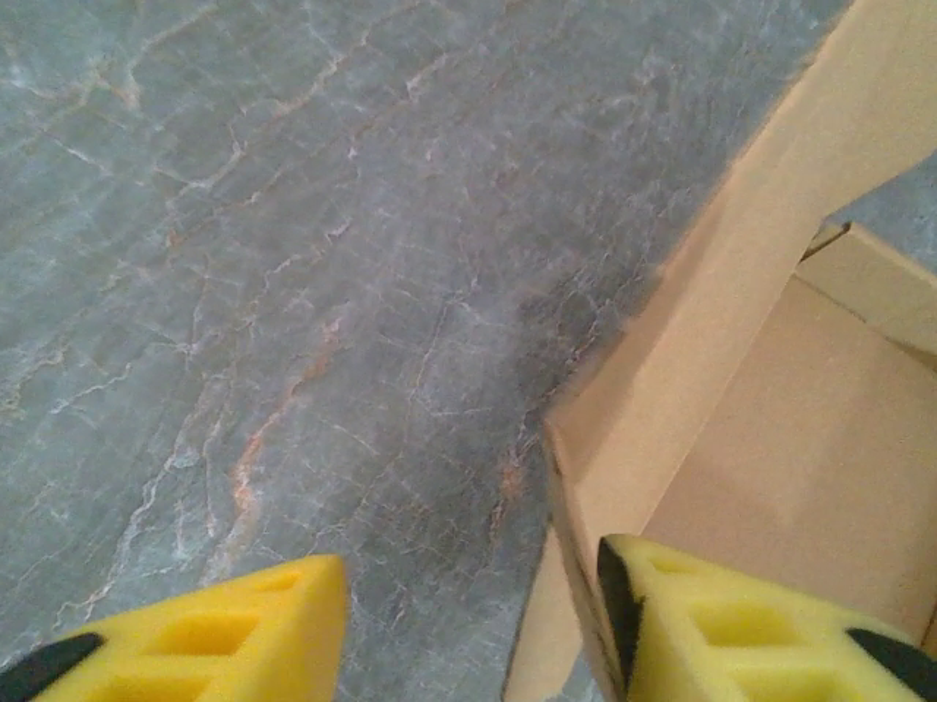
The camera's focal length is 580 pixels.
Q1. Tell me which way, left or right, the TCP should go for the box at (753,430).
[a] right
[b] left
A1. [a]

Q2. Advance the TCP 400 mm along its approach direction: would it remain short of the box at (753,430)?
[a] No
[b] Yes
A2. [a]

